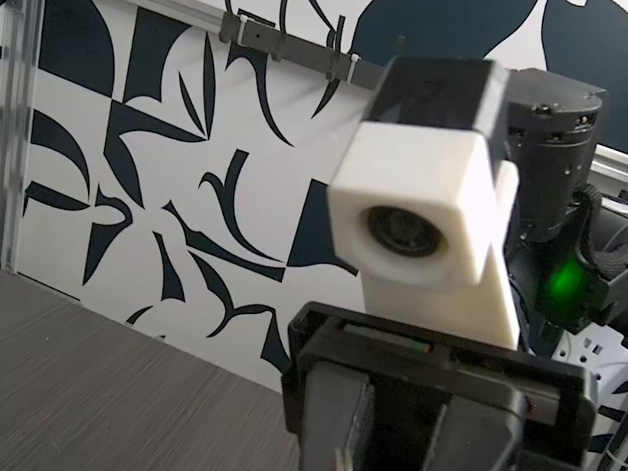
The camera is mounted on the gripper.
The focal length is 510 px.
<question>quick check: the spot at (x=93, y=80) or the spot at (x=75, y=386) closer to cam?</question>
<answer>The spot at (x=75, y=386)</answer>
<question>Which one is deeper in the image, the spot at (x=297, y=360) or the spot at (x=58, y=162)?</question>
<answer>The spot at (x=58, y=162)</answer>
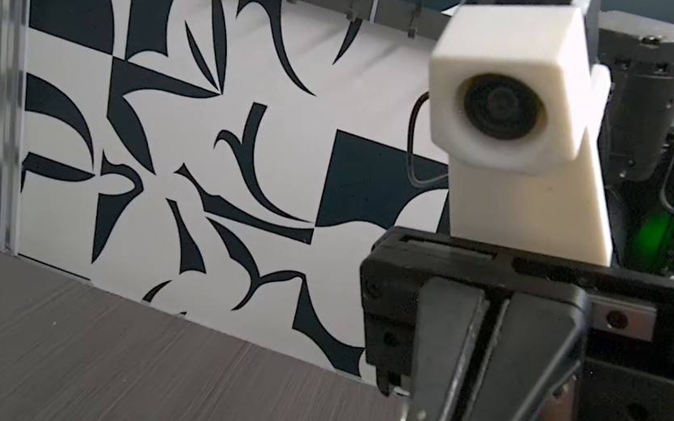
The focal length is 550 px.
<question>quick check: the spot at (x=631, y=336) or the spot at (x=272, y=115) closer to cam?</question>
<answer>The spot at (x=631, y=336)</answer>
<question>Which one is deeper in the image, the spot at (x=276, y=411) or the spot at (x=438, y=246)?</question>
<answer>The spot at (x=276, y=411)</answer>
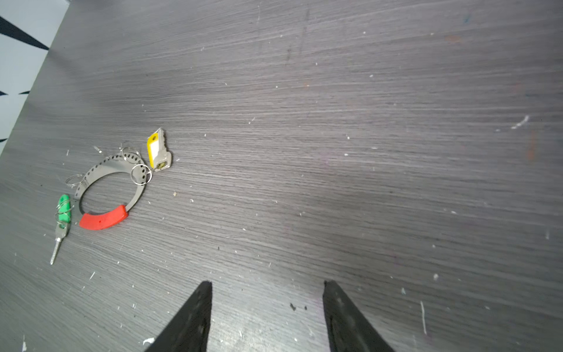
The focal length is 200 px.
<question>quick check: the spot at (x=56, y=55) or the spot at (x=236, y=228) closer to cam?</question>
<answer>The spot at (x=236, y=228)</answer>
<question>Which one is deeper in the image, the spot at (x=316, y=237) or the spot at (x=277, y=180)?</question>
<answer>The spot at (x=277, y=180)</answer>
